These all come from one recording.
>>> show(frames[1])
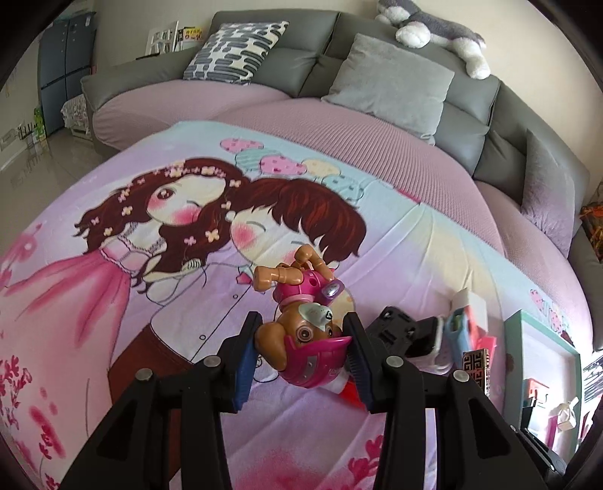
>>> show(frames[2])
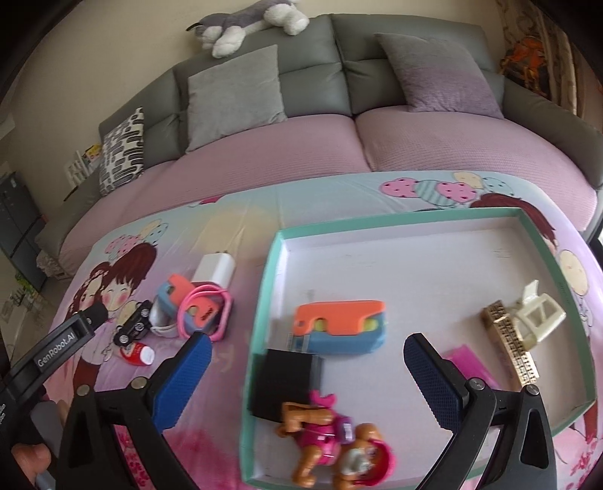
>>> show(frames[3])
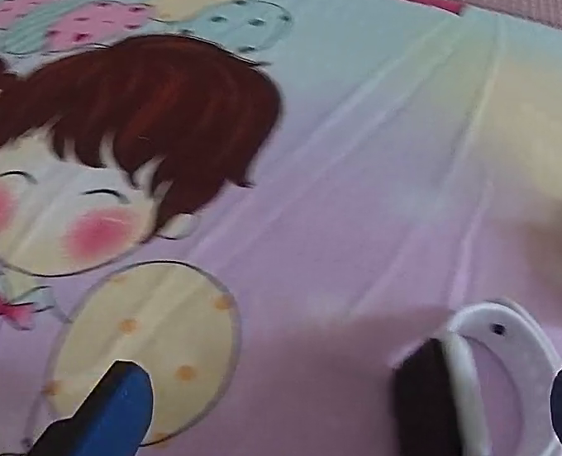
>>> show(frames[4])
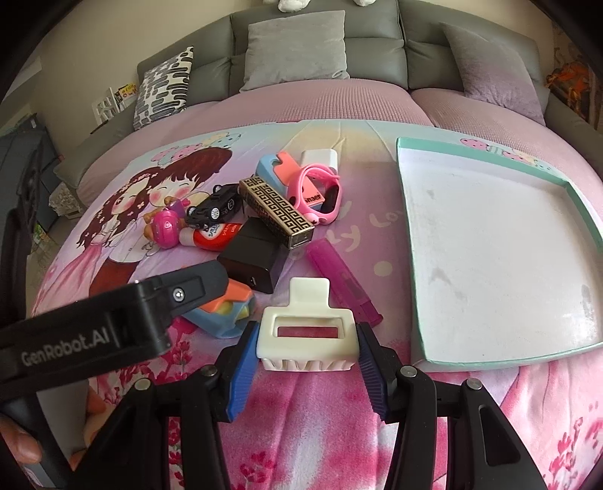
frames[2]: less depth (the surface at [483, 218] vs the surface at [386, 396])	the surface at [386, 396]
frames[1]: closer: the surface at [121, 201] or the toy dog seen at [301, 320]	the toy dog seen at [301, 320]
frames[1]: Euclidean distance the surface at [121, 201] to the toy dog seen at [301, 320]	24.6cm
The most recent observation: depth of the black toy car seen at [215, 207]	19.5cm
